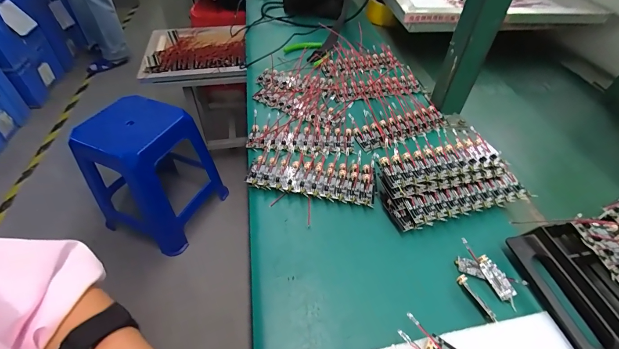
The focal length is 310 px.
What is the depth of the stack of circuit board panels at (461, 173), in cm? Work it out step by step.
Endpoints: (381, 198), (507, 164)
Physical size ≈ 16.1 cm
Size in the image = √((507 - 381)² + (198 - 164)²) = 131 px
Distance = focal length × physical size / size in the image = 310 × 16.1 / 131 = 38.1 cm
